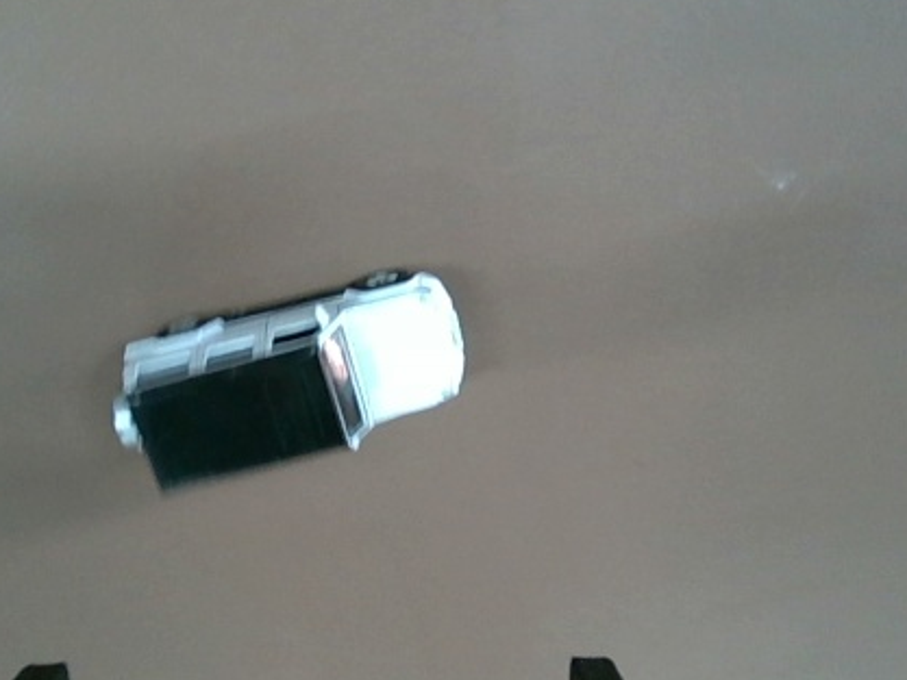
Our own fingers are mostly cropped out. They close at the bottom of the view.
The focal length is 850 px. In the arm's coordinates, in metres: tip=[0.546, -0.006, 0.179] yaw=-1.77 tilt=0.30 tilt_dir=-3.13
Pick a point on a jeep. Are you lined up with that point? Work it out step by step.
Jeep: at (299, 383)
Spot straight below the gripper: (321, 385)
Error right in the picture ~ -0.007 m
Error up in the picture ~ 0.001 m
Picture right, in the arm's axes = (cos(yaw), sin(yaw)) = (cos(-1.77), sin(-1.77)) = (-0.198, -0.980)
Picture up, in the arm's axes = (-sin(yaw), cos(yaw)) = (0.980, -0.198)
Move = error right * picture right + error up * picture up = -0.007 * (-0.198, -0.980) + 0.001 * (0.980, -0.198) = (0.002, 0.007) m
Goal = tip + move = (0.546, -0.006) + (0.002, 0.007) = (0.548, 0.001) m
Length of the move = sqrt(0.002**2 + 0.007**2) = 0.007 m
Lined up (within 0.02 m)? 0.007 < 0.02, so yes
